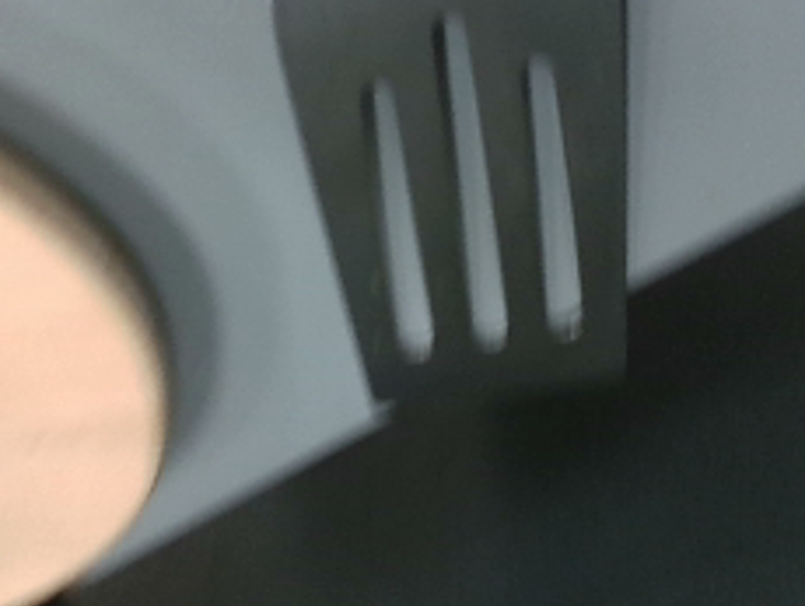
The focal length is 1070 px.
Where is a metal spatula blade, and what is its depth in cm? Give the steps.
Location: (449, 5)
Endpoints: (299, 116), (623, 90)
Size in the image = √((623 - 299)² + (116 - 90)²) = 325 px
Physical size ≈ 4.2 cm
Depth = focal length · physical size / size in the image = 1070 · 4.2 / 325 = 13.8 cm
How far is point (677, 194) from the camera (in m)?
0.152
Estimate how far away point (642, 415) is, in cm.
33.7
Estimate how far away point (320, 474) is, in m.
0.405
